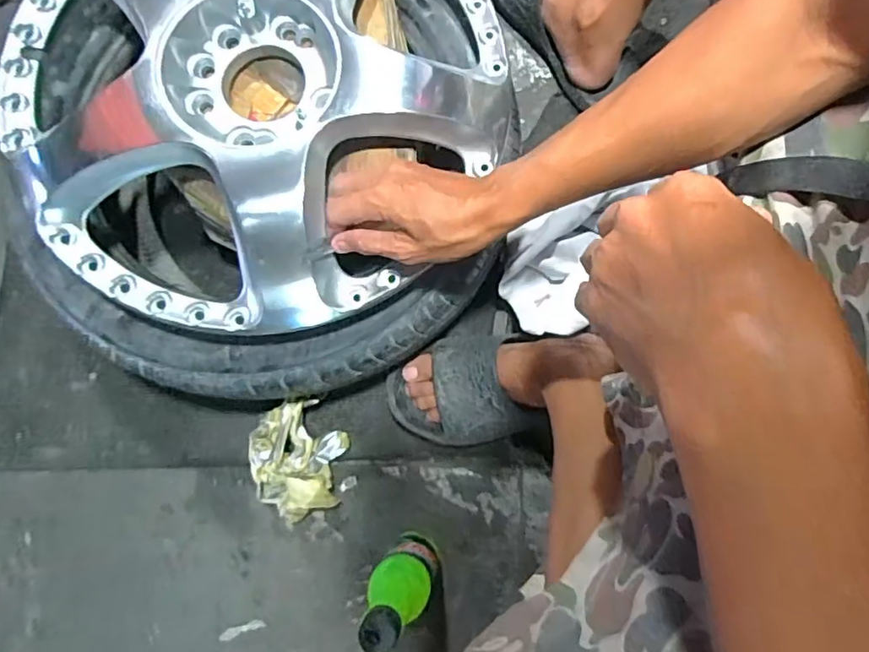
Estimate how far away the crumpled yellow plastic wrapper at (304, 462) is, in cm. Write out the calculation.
Opposite edges: (294, 401), (293, 524)
Real size ≈ 13.3 cm
Size in the image = sqrt((294 - 293)^2 + (524 - 401)^2) = 123 px
Focal length ≈ 580 px
Distance from the camera = focal length * real size / size in the image = 580 * 13.3 / 123 = 62.7 cm
